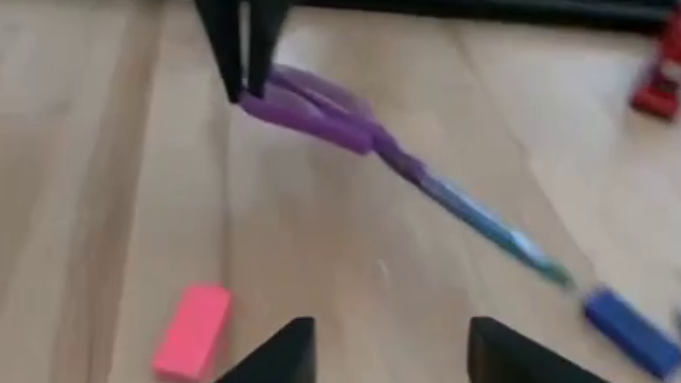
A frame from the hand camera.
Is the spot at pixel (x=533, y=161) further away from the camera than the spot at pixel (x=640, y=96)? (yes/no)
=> no
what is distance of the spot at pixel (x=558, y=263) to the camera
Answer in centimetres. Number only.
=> 29.2
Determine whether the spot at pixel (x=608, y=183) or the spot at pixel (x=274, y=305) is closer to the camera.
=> spot at pixel (x=274, y=305)
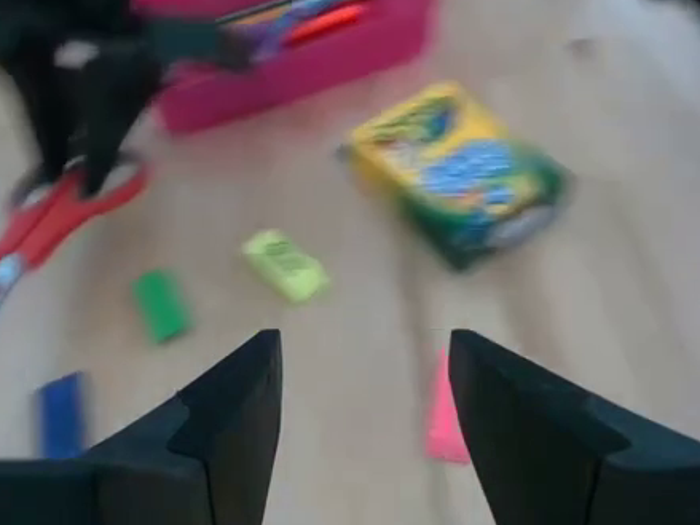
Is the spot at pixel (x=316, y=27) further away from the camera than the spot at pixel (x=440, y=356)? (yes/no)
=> yes
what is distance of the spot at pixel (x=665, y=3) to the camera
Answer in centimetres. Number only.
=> 38.8
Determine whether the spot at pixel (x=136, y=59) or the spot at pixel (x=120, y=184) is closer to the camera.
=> spot at pixel (x=136, y=59)
